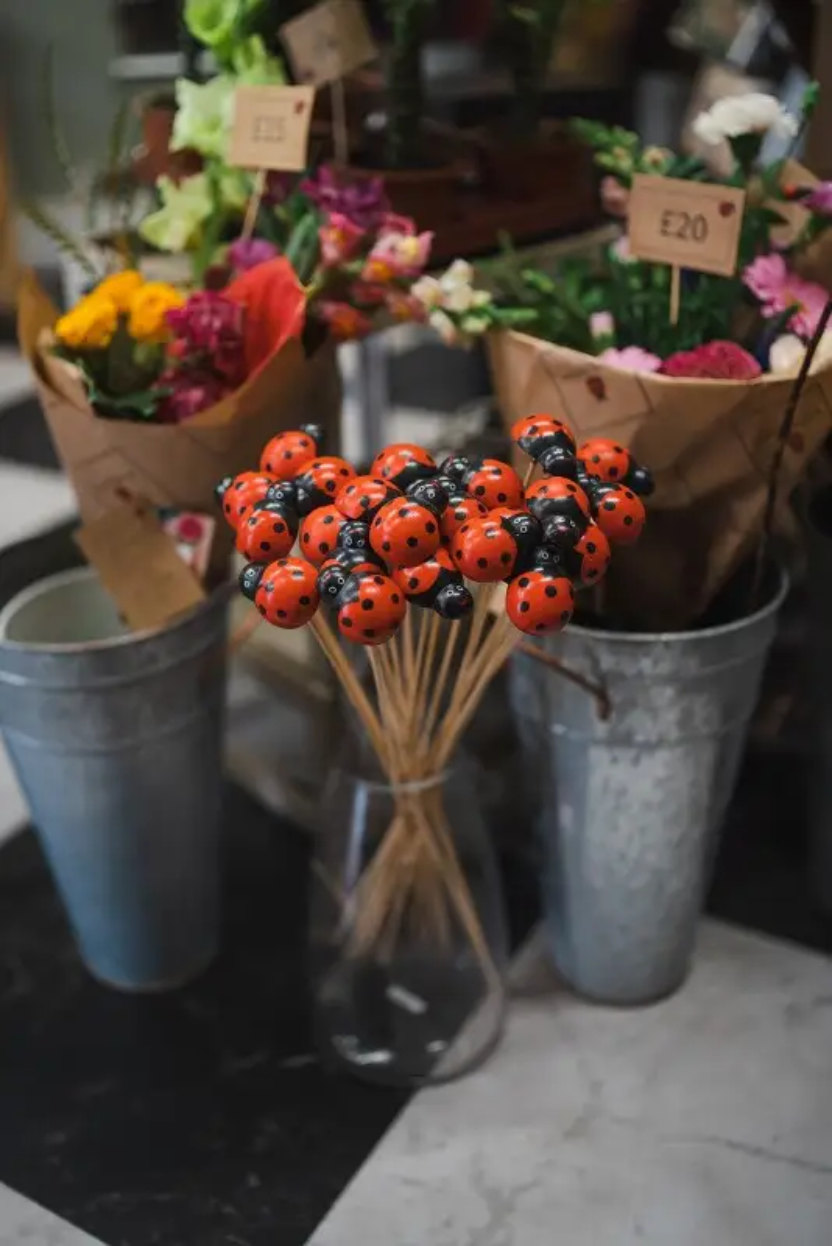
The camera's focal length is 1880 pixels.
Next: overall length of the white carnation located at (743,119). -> 0.06 m
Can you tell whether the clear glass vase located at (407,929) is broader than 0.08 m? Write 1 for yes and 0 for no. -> 1
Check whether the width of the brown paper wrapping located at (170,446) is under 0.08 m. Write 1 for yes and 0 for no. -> 0
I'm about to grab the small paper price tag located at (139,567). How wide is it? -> 0.05 m
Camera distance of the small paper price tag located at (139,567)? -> 1.22 m
